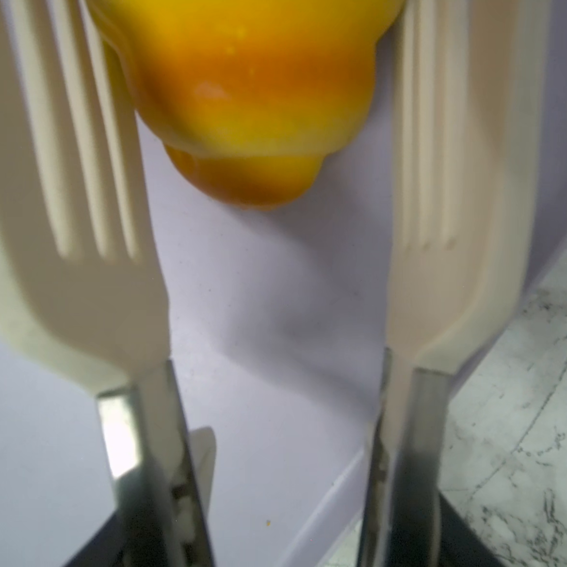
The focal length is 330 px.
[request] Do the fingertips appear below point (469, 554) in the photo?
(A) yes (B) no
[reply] B
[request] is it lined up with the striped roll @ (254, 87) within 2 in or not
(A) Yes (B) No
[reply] B
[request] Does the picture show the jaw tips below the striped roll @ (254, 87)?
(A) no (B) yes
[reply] B
